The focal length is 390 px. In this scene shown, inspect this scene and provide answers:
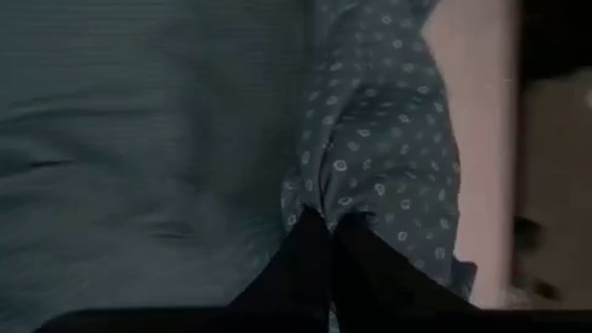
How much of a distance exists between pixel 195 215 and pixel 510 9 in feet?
1.026

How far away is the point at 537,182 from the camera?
36.3 centimetres

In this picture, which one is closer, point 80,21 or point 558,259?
point 80,21

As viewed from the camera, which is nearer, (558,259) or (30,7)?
(30,7)

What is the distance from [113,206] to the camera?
0.959 feet

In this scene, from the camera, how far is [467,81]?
0.331 meters

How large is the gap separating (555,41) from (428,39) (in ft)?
0.372

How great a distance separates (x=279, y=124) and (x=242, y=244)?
3.98 inches

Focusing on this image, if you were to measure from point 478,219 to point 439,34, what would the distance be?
17.1 centimetres

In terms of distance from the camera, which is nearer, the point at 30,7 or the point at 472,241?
the point at 30,7

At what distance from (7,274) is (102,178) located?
3.89 inches

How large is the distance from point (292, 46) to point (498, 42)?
0.179 m

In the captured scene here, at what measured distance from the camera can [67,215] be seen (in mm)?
288

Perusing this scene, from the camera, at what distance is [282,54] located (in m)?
0.300

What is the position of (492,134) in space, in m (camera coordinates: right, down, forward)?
(0.176, -0.029, 0.344)

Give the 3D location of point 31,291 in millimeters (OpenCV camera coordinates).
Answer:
(-196, 93, 290)

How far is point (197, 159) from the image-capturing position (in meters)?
0.299

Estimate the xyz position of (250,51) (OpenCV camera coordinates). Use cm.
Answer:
(-3.4, -8.7, 29.4)

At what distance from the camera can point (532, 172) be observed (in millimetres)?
360

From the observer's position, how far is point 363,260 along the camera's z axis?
7.6 cm

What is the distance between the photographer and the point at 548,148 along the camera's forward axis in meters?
0.359
